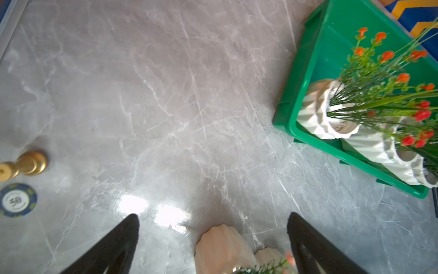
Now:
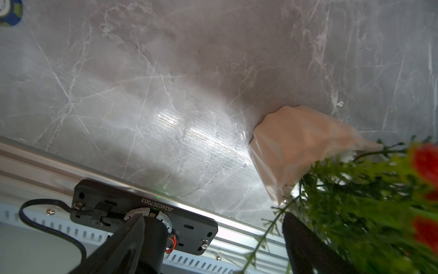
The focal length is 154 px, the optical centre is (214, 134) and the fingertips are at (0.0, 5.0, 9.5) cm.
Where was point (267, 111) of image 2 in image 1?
[202, 231]
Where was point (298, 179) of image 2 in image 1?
out of view
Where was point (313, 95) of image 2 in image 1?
[228, 216]
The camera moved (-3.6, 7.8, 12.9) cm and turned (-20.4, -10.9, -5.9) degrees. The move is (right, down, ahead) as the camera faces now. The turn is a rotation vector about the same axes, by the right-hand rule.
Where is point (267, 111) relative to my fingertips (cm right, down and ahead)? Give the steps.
Match in image 1: (202, 231)
Lens distortion: small, but non-square pixels can throw off triangulation
Depth by eye ≈ 17.0 cm
Right of the camera = (x - centre x) * depth / focal length = (267 - 214) * 17.0 / 154 = 5.9 cm
Down from the camera = (y - centre y) * depth / focal length = (111 - 134) * 17.0 / 154 = -2.5 cm
From the fingertips = (right, down, depth) - fingertips = (5.9, -2.5, 17.0) - (0.0, 5.0, 9.5) = (5.9, -7.5, 7.5) cm
If I closed now, would that point be between the fingertips? no
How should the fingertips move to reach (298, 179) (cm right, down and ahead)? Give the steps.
Match in image 1: out of view, so can't triangulate
Depth by eye ≈ 10.6 cm
Right of the camera ≈ 5.8 cm
Down from the camera ≈ 2.9 cm
From the fingertips = (right, down, depth) - fingertips = (5.8, 2.9, 10.6) - (0.0, 5.0, 9.5) = (5.8, -2.1, 1.1) cm
If I closed now, would that point be between the fingertips? no
